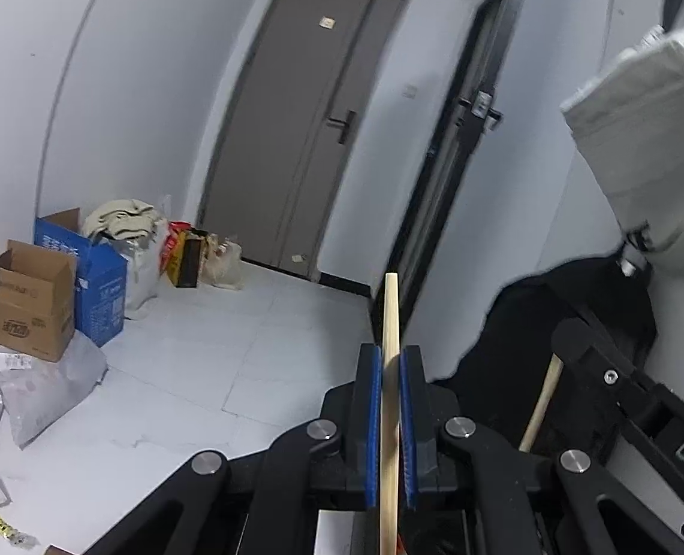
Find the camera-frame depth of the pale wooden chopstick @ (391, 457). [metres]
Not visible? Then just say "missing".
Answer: 0.11 m
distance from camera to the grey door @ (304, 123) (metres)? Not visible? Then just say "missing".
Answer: 2.11 m
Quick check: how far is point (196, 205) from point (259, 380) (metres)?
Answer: 1.43 m
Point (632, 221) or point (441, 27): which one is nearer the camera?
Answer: point (632, 221)
